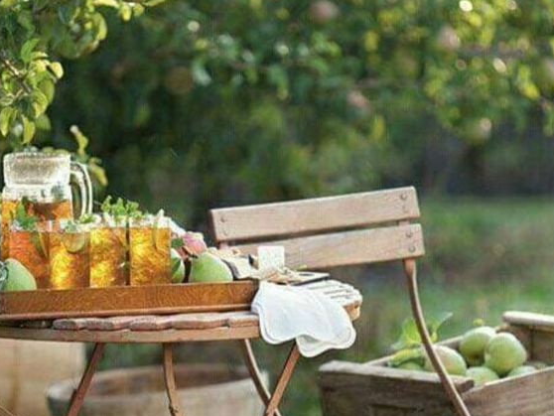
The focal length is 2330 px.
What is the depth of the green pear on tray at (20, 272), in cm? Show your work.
Edges: (3, 285), (37, 285)
True span ~ 6.6 cm
Span in pixels = 37 - 3 = 34 px
Depth = focal length * true span / span in pixels = 2330 * 6.6 / 34 = 452.3 cm
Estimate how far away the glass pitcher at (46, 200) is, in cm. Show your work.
Edges: (27, 150), (27, 263)
True span ~ 24.1 cm
Span in pixels = 263 - 150 = 113 px
Depth = focal length * true span / span in pixels = 2330 * 24.1 / 113 = 496.9 cm
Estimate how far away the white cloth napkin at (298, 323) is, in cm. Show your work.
Edges: (257, 320), (352, 320)
True span ~ 19.0 cm
Span in pixels = 352 - 257 = 95 px
Depth = focal length * true span / span in pixels = 2330 * 19.0 / 95 = 466.0 cm
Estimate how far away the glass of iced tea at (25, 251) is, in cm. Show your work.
Edges: (36, 224), (37, 288)
True span ~ 12.8 cm
Span in pixels = sqrt((37 - 36)**2 + (288 - 224)**2) = 64 px
Depth = focal length * true span / span in pixels = 2330 * 12.8 / 64 = 466.0 cm
